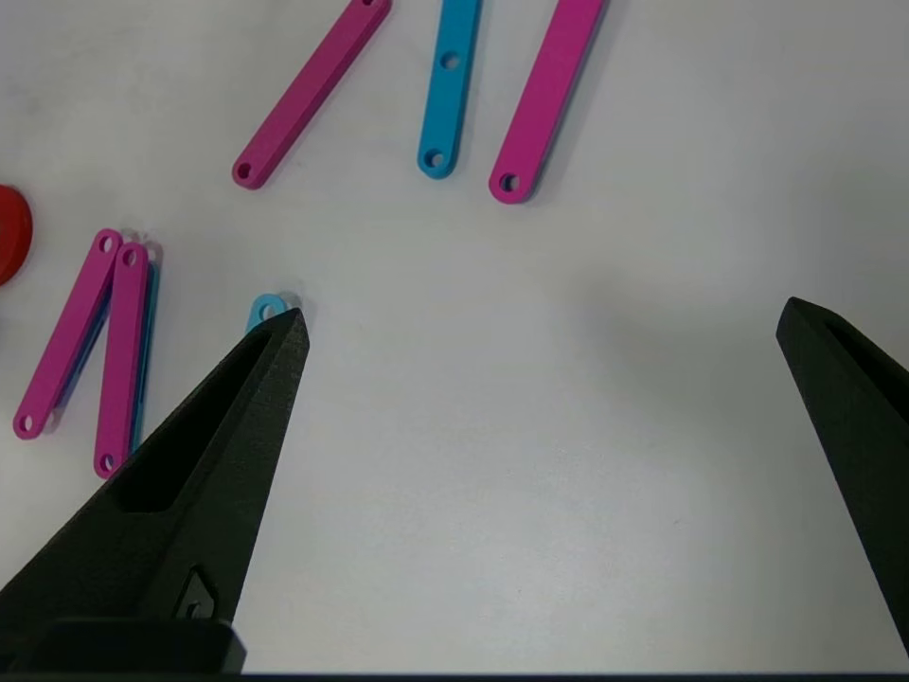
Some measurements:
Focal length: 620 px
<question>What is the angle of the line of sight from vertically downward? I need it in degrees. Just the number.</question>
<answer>21</answer>
